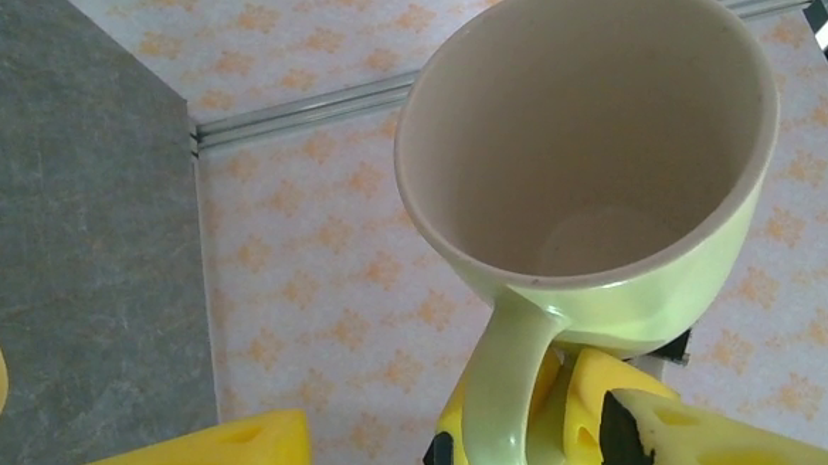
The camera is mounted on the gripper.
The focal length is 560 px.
**Question:** Would the mug seen at (587, 133) be on the right or left hand side of a person looking over the camera's shoulder?
**Answer:** Right.

**Question:** With the gripper at the image centre, which of its sides is less likely to bump the mug seen at (587, 133), right or left?
**Answer:** Left.

